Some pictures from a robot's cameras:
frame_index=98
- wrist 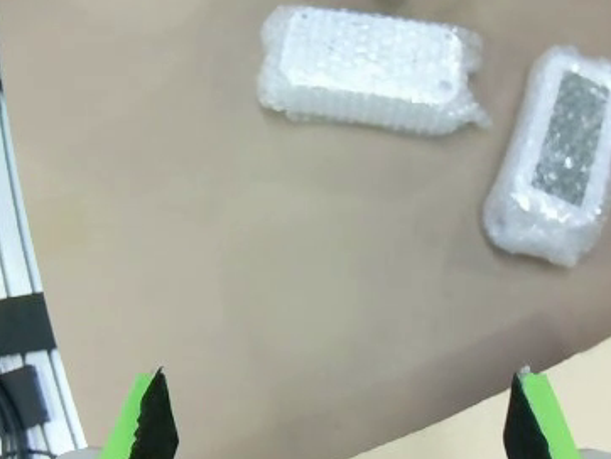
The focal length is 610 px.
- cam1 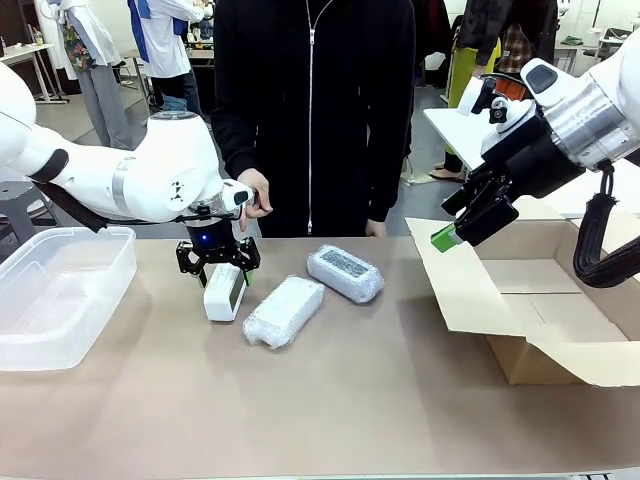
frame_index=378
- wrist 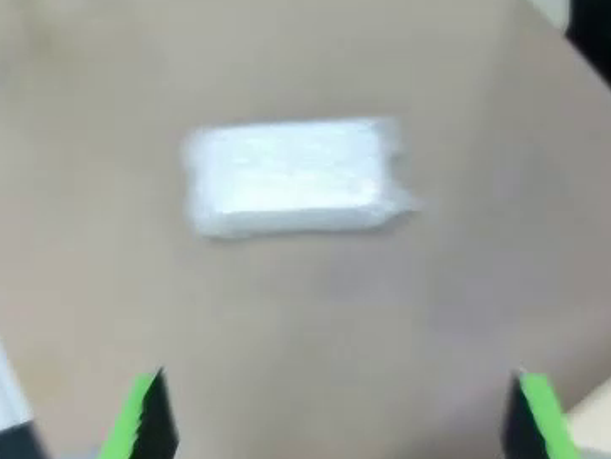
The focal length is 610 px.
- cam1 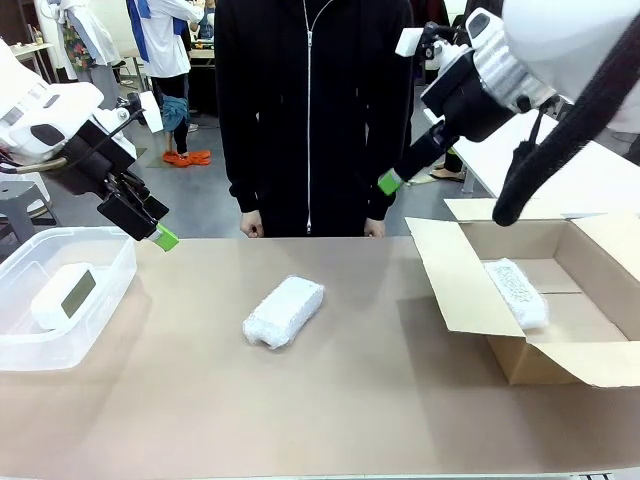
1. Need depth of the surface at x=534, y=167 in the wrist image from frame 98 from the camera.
about 414 millimeters
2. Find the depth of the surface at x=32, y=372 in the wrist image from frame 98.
about 560 millimeters
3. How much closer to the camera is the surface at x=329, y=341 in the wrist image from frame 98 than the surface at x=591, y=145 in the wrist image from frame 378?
70 millimeters
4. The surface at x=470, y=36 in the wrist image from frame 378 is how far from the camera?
about 540 millimeters
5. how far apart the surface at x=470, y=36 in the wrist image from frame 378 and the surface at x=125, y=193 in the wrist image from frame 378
about 347 millimeters
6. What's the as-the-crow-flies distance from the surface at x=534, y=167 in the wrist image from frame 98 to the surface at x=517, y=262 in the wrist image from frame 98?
about 76 millimeters
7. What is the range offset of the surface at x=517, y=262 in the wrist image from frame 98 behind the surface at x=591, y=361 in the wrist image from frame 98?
about 146 millimeters
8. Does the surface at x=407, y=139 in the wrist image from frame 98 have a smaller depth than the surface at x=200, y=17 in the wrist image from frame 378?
yes
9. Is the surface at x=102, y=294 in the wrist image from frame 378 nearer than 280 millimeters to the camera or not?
no
